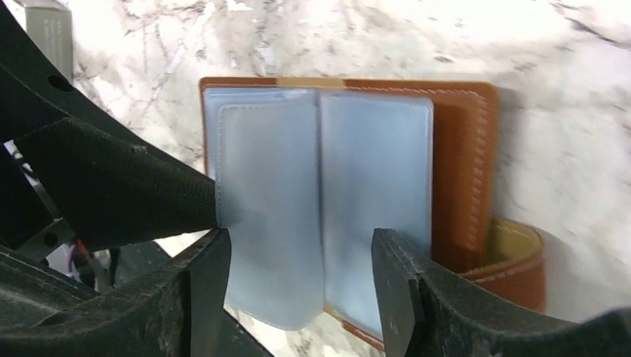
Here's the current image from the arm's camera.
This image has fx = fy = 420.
- In this picture, how far from the camera is the surface at [28, 306], in mm?
- 88 mm
- In this picture, how far from the camera is the surface at [580, 307], in mm?
- 120 mm
- In this picture, how far from the camera is the surface at [228, 10], in mm?
- 208 mm
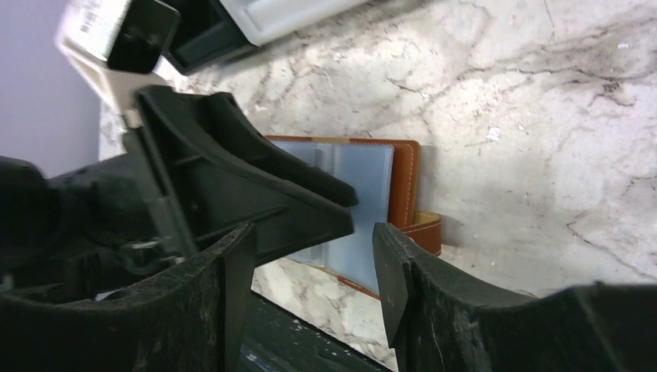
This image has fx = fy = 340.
- In this picture, how far from the camera is the surface at [397, 179], in mm?
- 207 mm
- In this picture, how far from the camera is the surface at [507, 242], in mm?
- 181 mm
- In this picture, how far from the camera is the surface at [635, 190], in mm?
- 147 mm
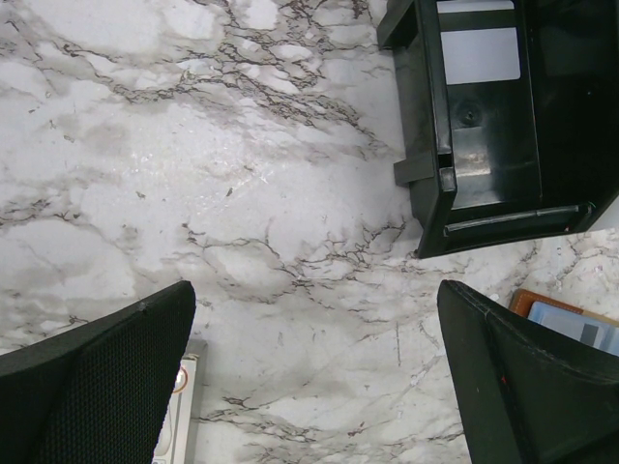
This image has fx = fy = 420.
- In this picture, how far from the camera is the surface at [209, 410], in mm?
- 285 mm
- In this picture, how far from the camera is the surface at [227, 176], in mm?
- 278 mm
- In this picture, how far from the camera is the surface at [35, 309], in mm?
- 272 mm
